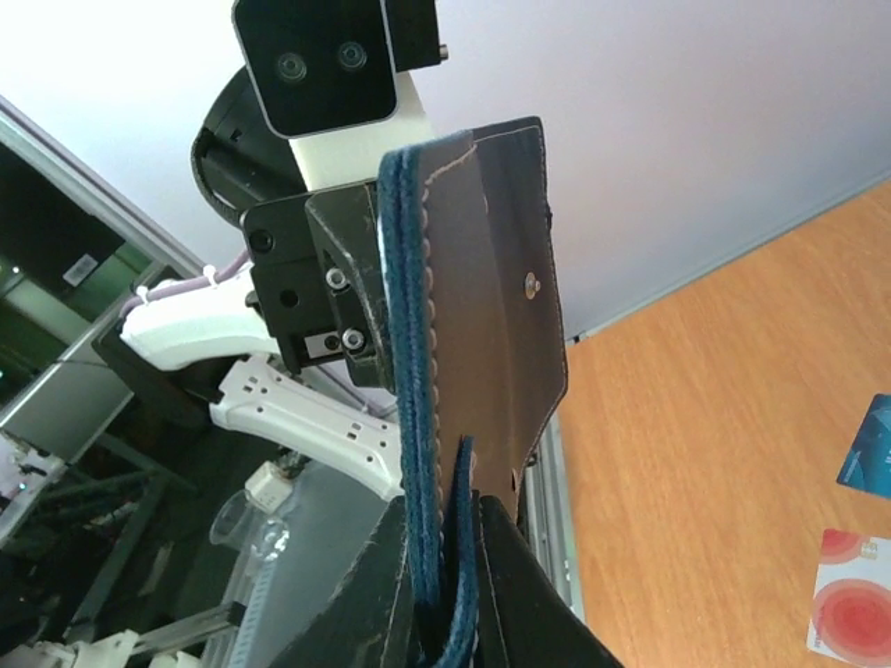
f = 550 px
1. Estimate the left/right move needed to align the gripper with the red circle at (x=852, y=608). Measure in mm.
I'd say 269mm right.
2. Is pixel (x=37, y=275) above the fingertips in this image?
Yes.
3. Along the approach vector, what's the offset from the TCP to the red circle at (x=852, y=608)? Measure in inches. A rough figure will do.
Close to 7in.
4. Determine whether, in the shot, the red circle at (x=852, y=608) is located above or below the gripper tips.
In the shot, the red circle at (x=852, y=608) is below the gripper tips.
